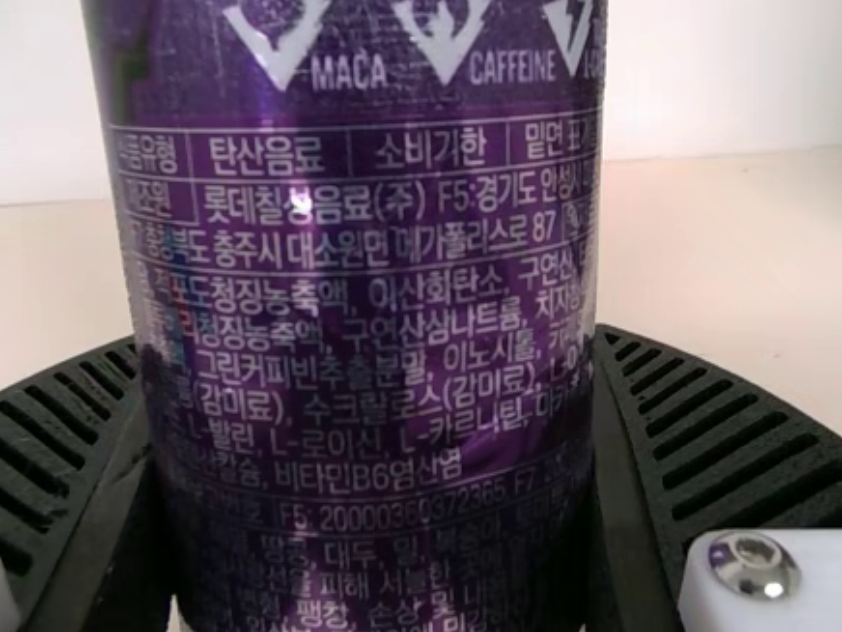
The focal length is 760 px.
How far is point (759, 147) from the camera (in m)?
0.321
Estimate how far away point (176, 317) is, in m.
0.078
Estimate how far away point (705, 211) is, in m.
0.286
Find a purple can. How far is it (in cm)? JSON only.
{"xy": [348, 22], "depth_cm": 6.5}
